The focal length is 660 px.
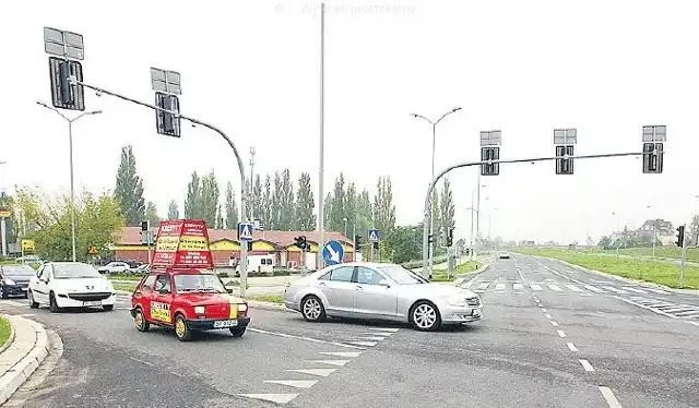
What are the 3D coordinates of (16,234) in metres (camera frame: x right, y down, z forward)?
(-34.16, 3.09, 67.62)

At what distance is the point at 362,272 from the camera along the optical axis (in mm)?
15891

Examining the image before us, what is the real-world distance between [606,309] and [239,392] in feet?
58.0

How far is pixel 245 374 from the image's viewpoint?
30.4ft

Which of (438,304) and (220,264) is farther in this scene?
(220,264)

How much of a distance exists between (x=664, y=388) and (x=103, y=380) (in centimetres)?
738

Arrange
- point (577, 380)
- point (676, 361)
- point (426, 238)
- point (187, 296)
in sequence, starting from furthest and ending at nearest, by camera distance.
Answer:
point (426, 238) → point (187, 296) → point (676, 361) → point (577, 380)

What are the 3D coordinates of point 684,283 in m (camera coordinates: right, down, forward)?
(21.04, 4.98, 41.38)

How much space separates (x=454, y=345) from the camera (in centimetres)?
1235

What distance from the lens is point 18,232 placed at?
6512 cm

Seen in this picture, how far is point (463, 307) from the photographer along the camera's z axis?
47.8 ft

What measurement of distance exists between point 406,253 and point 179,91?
4327 cm

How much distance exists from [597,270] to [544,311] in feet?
155

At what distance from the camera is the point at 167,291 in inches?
537

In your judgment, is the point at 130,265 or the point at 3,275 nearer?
the point at 3,275

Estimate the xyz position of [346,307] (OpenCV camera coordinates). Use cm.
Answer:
(-7, 248, 1581)

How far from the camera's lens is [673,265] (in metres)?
71.9

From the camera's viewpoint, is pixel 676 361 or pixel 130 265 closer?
pixel 676 361

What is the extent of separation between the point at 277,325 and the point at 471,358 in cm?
611

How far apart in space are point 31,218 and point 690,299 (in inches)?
1799

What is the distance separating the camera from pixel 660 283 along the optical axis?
41.7 m

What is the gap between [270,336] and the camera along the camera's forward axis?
44.5 ft

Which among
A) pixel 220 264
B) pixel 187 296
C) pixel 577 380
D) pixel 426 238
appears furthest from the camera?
pixel 220 264
